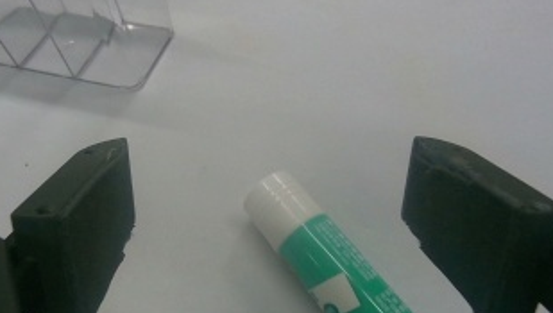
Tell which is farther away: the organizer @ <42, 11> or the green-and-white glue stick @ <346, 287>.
The organizer
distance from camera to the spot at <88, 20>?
Approximately 185 mm
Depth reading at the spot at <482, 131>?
Approximately 213 mm
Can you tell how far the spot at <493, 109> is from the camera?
Approximately 222 mm
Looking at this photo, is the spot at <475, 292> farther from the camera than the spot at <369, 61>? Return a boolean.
False
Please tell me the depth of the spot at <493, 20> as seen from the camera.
Approximately 265 mm
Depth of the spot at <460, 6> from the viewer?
Approximately 273 mm
